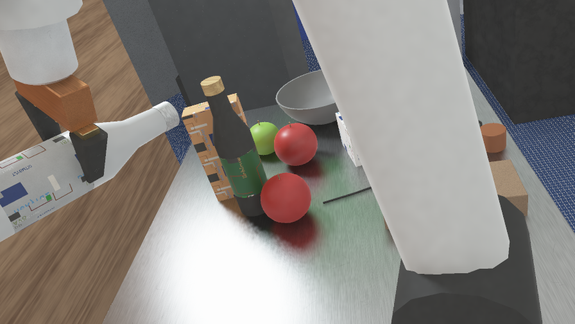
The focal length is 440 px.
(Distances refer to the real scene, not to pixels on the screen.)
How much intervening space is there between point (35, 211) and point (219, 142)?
1.015 feet

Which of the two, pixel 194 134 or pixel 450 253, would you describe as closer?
pixel 450 253

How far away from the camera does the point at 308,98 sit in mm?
999

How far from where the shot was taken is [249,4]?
6.428ft

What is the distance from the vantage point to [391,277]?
552 mm

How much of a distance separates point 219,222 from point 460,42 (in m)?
1.985

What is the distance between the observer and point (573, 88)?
1790 millimetres

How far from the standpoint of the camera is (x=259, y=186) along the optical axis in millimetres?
702

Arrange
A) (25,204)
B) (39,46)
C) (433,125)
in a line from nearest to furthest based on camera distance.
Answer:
(433,125), (39,46), (25,204)

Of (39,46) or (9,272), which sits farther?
(9,272)

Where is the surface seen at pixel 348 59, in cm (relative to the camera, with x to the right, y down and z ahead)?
(3.3, -5.4, 23.5)

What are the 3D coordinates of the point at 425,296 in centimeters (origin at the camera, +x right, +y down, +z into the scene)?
(9.3, 9.1, 29.9)

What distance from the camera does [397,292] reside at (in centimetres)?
33.2

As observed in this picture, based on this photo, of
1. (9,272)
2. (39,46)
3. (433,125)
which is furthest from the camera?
(9,272)

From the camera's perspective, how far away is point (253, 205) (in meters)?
0.713

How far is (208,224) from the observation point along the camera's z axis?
73.9 cm

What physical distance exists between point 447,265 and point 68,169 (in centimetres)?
32.3

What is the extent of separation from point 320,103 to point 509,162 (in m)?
0.463

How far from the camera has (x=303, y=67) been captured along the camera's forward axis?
2.658m

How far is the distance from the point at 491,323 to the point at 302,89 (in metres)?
0.762

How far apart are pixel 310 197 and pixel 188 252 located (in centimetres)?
21.1

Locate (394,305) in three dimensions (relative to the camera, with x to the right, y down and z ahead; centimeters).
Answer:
(7.9, 10.5, 32.4)
